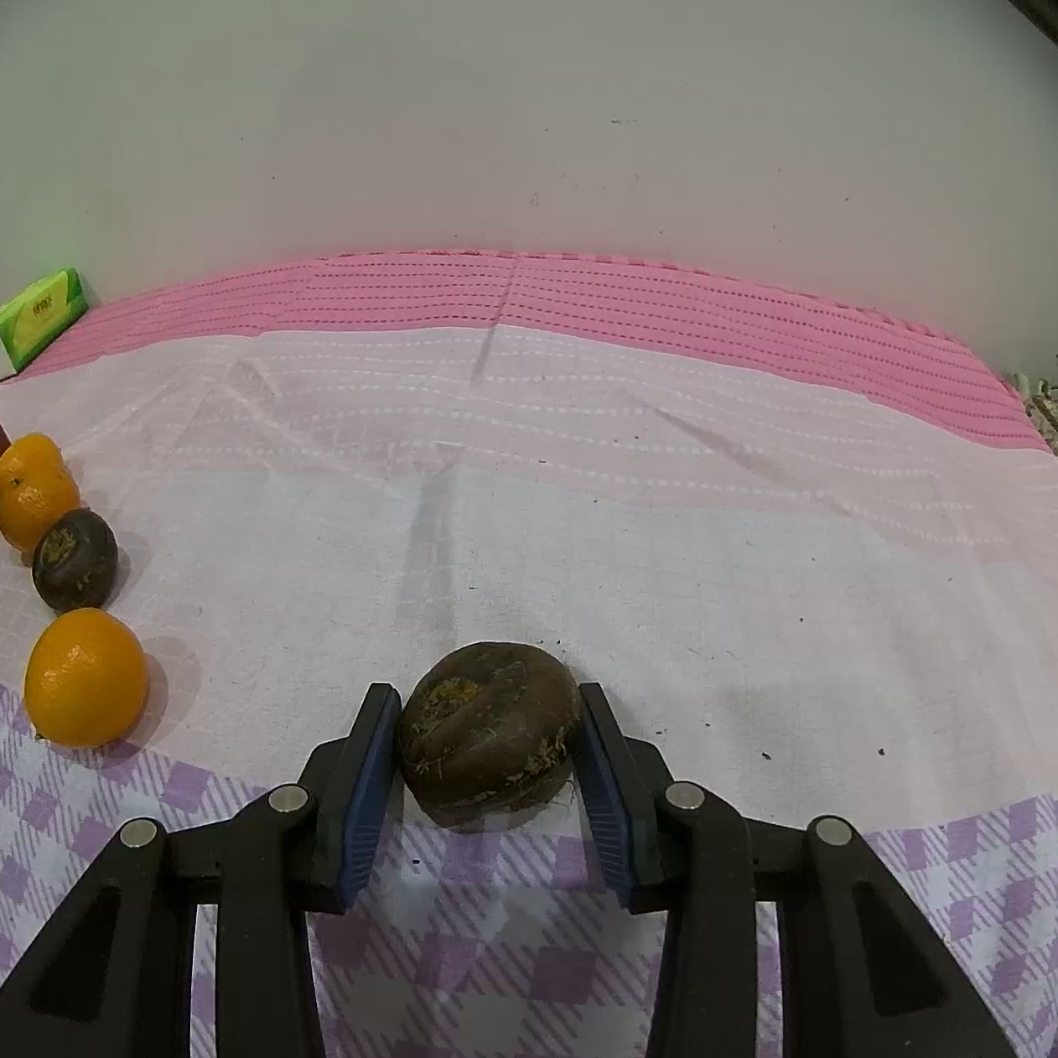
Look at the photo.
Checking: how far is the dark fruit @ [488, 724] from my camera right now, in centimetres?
9.2
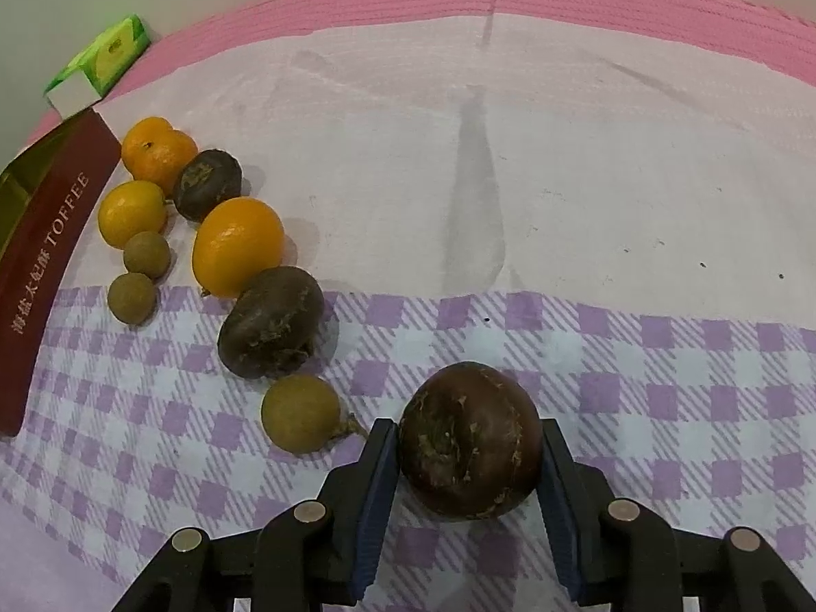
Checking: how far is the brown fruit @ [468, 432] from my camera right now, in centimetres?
9.7
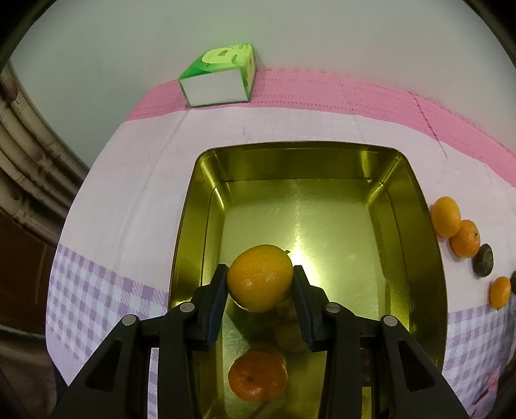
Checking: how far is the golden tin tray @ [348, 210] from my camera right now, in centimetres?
15.9
